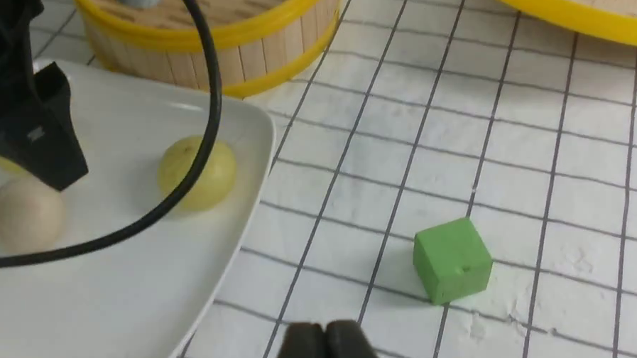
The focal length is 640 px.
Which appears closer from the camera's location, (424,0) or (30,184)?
(30,184)

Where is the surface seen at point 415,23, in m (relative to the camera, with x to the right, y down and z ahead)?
(0.083, -0.132, 0.559)

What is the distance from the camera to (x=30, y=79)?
306mm

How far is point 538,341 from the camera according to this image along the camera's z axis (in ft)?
1.24

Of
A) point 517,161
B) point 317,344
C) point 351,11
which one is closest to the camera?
point 317,344

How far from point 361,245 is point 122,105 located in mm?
223

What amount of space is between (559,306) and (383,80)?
8.74 inches

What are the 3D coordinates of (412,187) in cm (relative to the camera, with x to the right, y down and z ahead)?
(6.6, 0.6, 45.4)

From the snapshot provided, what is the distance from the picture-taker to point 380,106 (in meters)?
0.50

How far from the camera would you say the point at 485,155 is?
469 mm

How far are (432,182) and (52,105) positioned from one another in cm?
25.7

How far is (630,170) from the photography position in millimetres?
452

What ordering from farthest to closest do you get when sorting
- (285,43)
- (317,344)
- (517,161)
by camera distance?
1. (285,43)
2. (517,161)
3. (317,344)

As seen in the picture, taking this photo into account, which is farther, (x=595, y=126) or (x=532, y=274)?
(x=595, y=126)

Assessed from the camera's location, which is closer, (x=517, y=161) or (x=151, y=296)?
(x=151, y=296)

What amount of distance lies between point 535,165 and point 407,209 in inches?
3.84

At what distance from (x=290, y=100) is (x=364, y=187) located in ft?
0.34

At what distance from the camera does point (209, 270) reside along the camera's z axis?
410mm

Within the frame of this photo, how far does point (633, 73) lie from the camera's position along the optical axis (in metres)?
0.51

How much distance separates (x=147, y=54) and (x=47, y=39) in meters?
0.15

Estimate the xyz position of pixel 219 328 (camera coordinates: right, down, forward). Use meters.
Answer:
(-0.061, 0.093, 0.394)

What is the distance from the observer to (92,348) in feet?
1.25

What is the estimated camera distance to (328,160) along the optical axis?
0.47 meters
